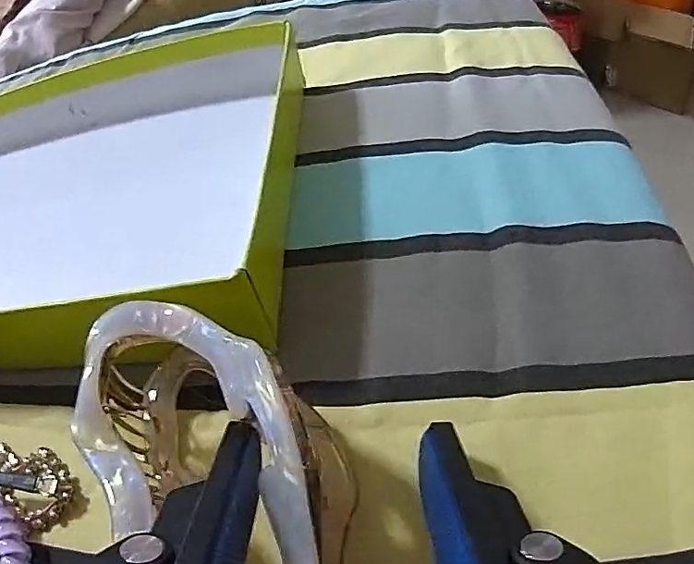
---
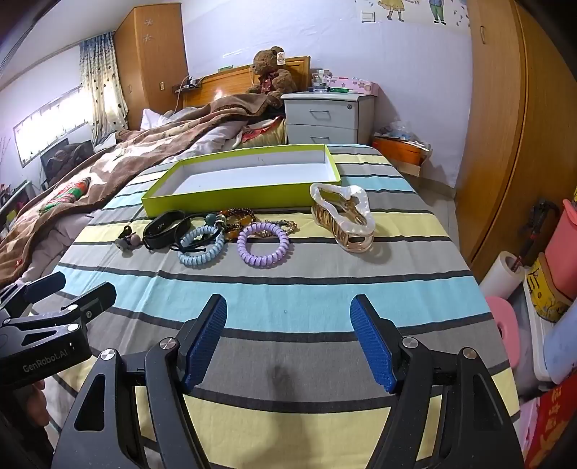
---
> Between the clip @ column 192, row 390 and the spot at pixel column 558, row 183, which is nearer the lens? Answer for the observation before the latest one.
The clip @ column 192, row 390.
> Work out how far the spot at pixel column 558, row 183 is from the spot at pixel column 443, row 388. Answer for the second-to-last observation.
8.8 centimeters.
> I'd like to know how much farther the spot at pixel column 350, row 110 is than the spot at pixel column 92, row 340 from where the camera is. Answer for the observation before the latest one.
10.9 centimeters.
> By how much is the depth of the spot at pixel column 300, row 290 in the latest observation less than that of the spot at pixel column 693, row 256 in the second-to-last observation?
58.5 centimeters.
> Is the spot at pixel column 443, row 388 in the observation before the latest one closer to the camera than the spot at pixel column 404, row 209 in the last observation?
Yes.
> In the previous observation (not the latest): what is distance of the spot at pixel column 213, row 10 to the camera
86.2 centimeters.
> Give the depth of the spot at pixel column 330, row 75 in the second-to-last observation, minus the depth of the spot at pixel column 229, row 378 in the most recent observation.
13.1 centimeters.
